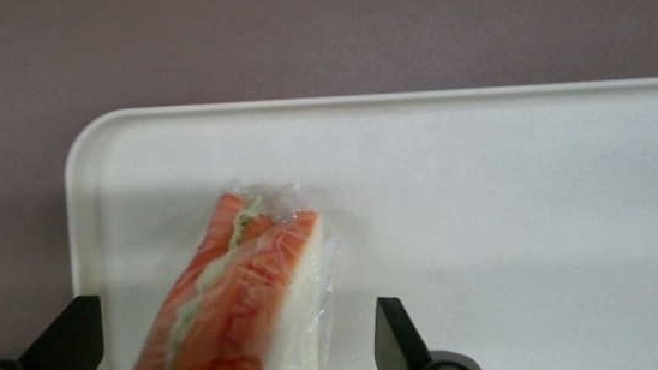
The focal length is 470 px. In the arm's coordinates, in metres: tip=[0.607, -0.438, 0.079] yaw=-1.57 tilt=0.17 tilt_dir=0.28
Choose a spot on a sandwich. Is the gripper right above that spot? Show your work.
Sandwich: pixel (238, 323)
Where the gripper would land: (242, 303)
Gap right in the picture ≈ -0.001 m
Gap up in the picture ≈ -0.005 m
Picture right, in the arm's axes = (cos(yaw), sin(yaw)) = (cos(-1.57), sin(-1.57)) = (0.001, -1.000)
Picture up, in the arm's axes = (-sin(yaw), cos(yaw)) = (1.000, 0.001)
Move = gap right × picture right + gap up × picture up = -0.001 × (0.001, -1.000) + (-0.005) × (1.000, 0.001) = (-0.005, 0.001) m
New position = tip + move = (0.607, -0.438) + (-0.005, 0.001) = (0.602, -0.437) m
Length of the move = √((-0.005)² + 0.001²) = 0.005 m
Lined up (within 0.02 m)? 0.005 < 0.02, so yes
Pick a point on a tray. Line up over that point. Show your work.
Tray: pixel (513, 173)
Where the gripper would land: (242, 303)
Gap right in the picture ≈ 0.128 m
Gap up in the picture ≈ 0.042 m
Picture right, in the arm's axes = (cos(yaw), sin(yaw)) = (cos(-1.57), sin(-1.57)) = (0.001, -1.000)
Picture up, in the arm's axes = (-sin(yaw), cos(yaw)) = (1.000, 0.001)
Move = gap right × picture right + gap up × picture up = 0.128 × (0.001, -1.000) + 0.042 × (1.000, 0.001) = (0.042, -0.128) m
New position = tip + move = (0.607, -0.438) + (0.042, -0.128) = (0.649, -0.566) m
Length of the move = √(0.042² + (-0.128)²) = 0.135 m
Lined up already (within 0.02 m)? 0.135 ≥ 0.02, so no
